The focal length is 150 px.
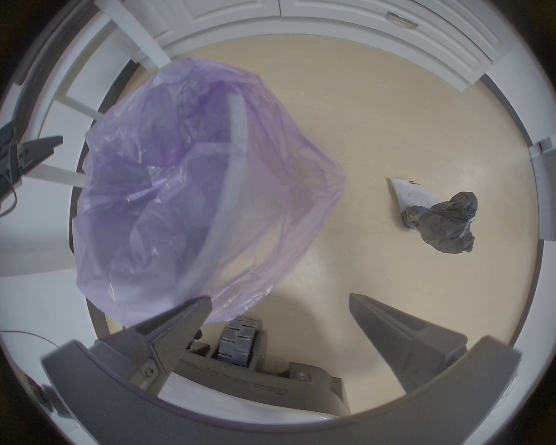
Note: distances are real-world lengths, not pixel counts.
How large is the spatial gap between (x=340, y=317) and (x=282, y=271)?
0.567 ft

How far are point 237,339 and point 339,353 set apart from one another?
26.9 centimetres

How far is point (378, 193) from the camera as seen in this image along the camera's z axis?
284 mm

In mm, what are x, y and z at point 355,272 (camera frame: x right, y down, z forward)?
(164, 104, 289)

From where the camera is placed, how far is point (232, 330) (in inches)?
9.17

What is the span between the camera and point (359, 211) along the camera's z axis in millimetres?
290

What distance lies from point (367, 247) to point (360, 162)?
183 millimetres

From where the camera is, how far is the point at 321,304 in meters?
0.30

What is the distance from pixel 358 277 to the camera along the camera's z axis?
288mm

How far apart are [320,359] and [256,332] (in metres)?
0.20

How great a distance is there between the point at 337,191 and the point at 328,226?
74mm

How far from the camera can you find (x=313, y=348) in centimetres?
29.7

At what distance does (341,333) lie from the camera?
0.29m

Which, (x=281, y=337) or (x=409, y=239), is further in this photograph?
(x=281, y=337)

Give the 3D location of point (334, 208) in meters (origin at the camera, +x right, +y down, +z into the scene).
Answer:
(0.116, -0.030, 0.297)

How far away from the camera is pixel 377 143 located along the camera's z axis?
0.928 ft

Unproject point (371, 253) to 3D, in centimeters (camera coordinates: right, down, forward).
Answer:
(19.9, 6.5, 28.5)

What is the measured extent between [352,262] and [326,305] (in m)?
0.11

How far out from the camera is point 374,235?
0.28 metres
